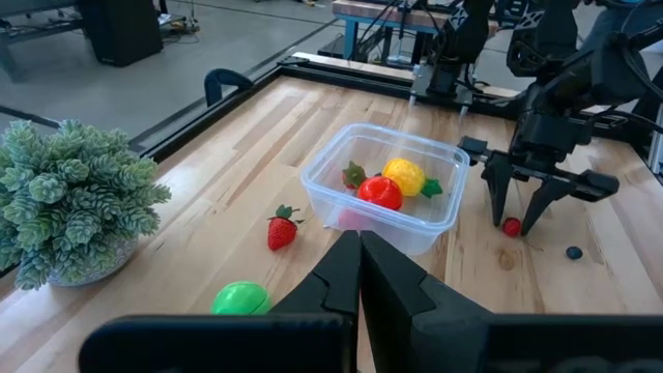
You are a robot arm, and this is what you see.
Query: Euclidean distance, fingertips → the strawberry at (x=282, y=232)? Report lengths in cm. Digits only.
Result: 26.5
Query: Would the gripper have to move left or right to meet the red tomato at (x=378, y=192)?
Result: right
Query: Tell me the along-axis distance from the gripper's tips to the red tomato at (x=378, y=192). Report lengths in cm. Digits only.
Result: 26.7
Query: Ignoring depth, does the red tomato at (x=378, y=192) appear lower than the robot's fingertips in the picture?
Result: no
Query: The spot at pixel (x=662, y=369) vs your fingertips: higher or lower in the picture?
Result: lower
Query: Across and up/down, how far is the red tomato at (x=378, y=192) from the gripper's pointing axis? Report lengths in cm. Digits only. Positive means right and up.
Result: (4.0, -7.9)
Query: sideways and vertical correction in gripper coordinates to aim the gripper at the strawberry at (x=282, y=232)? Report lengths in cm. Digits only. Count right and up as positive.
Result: (-6.7, -11.3)
